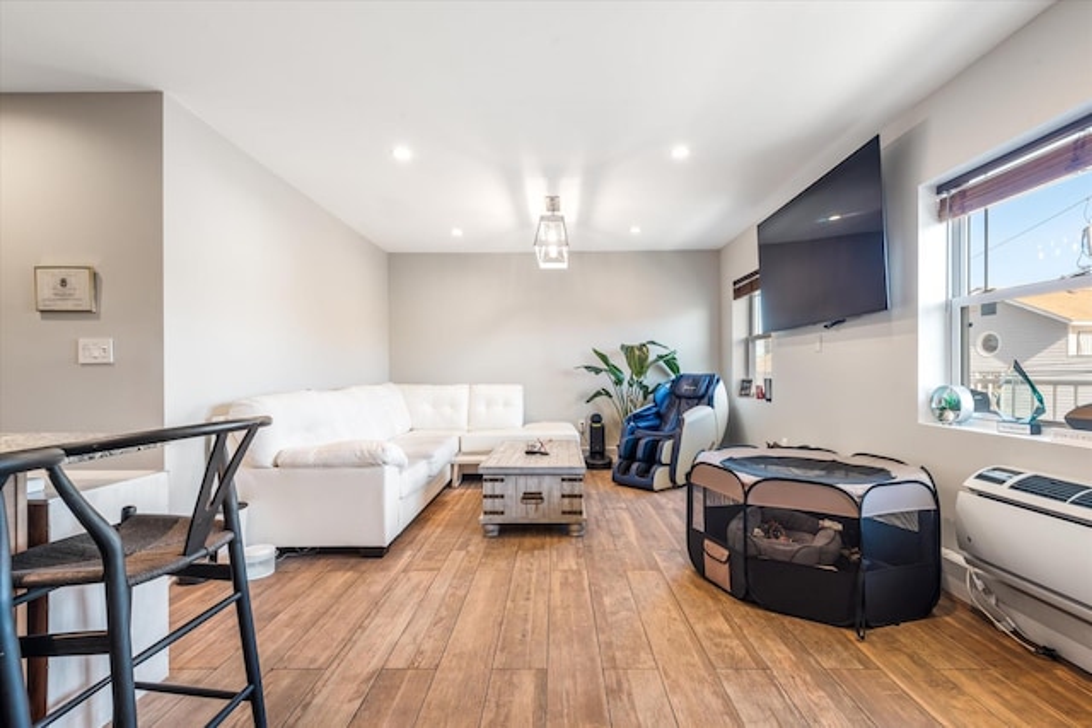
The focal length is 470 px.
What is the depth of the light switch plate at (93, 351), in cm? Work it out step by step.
Opposite edges: (77, 351), (113, 351)
Real span ≈ 17.8 cm
Apparent span = 113 - 77 = 36 px
Depth = focal length * real span / apparent span = 470 * 17.8 / 36 = 232.4 cm
